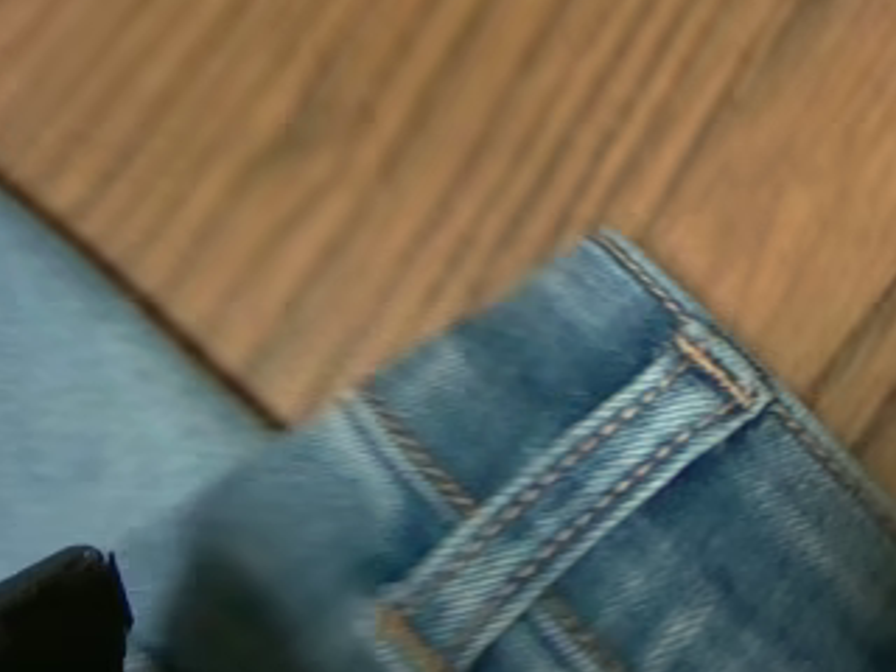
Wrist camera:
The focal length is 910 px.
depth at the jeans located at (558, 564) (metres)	0.11
